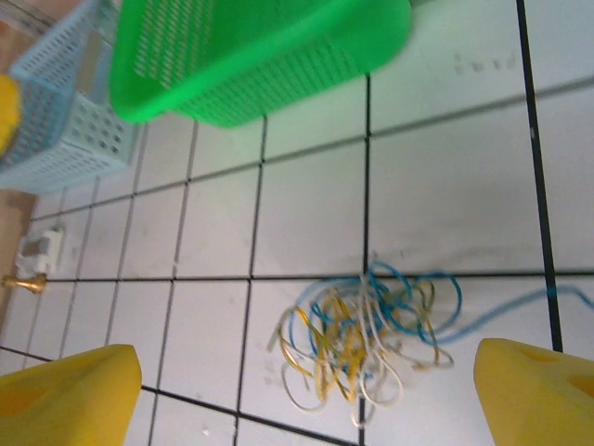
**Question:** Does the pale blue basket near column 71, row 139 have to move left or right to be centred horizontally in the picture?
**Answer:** right

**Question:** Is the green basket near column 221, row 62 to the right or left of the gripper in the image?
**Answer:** left

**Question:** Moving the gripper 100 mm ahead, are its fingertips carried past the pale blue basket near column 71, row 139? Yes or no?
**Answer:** No

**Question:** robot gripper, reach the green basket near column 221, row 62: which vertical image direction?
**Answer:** up

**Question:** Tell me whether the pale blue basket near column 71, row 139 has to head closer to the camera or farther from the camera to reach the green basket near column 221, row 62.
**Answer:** closer

